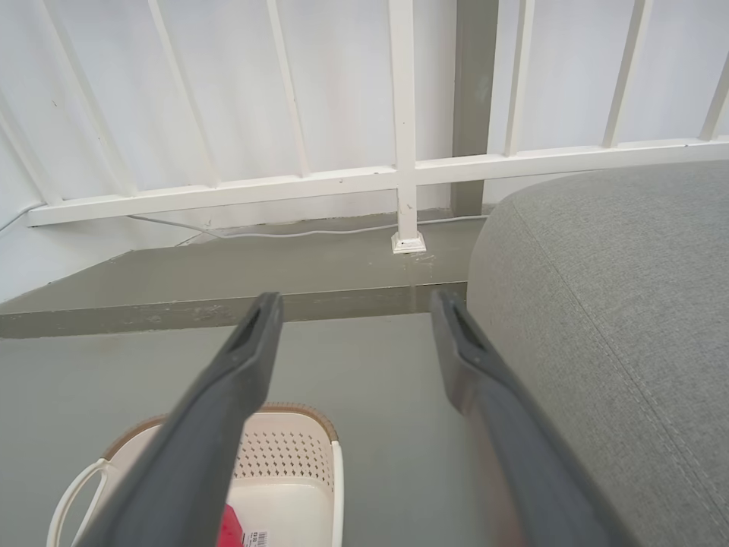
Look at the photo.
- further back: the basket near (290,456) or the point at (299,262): the point at (299,262)
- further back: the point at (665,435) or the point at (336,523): the point at (336,523)
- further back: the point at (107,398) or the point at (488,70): the point at (488,70)
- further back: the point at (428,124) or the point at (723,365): the point at (428,124)
